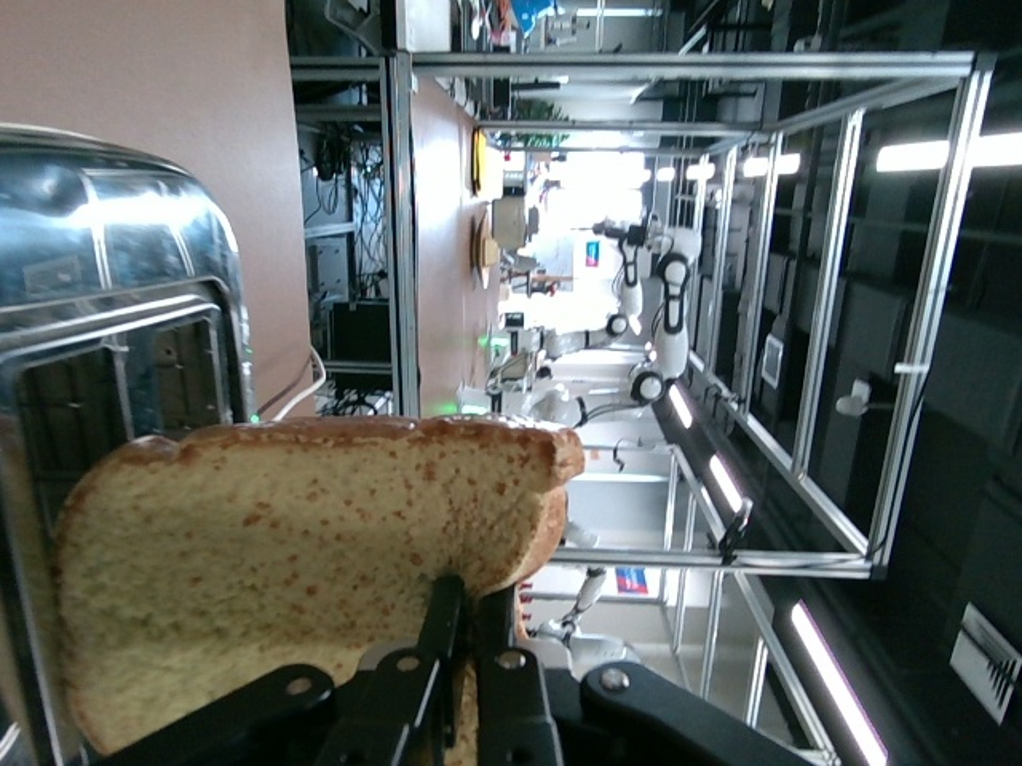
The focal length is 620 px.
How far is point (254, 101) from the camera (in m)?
0.616
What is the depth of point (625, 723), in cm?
10.0
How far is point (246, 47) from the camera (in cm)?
59.3
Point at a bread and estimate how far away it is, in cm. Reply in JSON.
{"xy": [229, 554], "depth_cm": 14.8}
